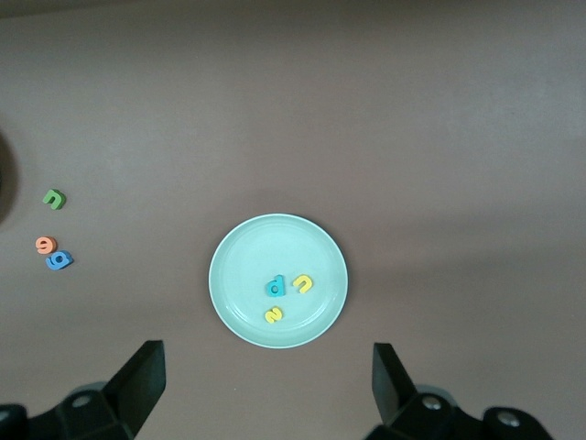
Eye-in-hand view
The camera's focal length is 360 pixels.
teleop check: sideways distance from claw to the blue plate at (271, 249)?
For the blue plate at (271, 249): 0.8 inches to the left.
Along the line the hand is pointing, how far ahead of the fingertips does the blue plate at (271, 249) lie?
The blue plate at (271, 249): 14.0 inches.
